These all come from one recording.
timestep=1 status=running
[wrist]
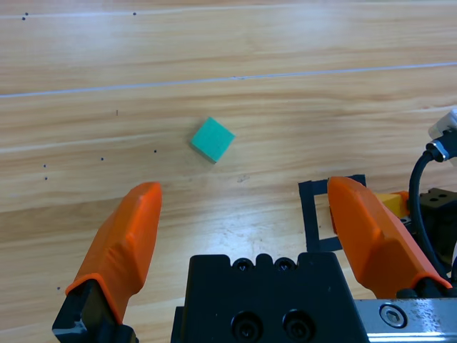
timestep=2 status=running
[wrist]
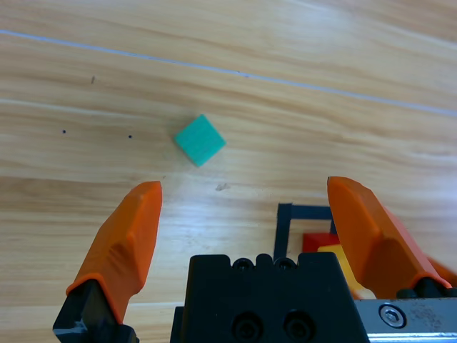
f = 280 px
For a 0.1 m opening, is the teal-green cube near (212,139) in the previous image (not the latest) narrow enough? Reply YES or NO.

YES

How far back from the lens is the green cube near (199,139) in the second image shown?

Around 0.293 m

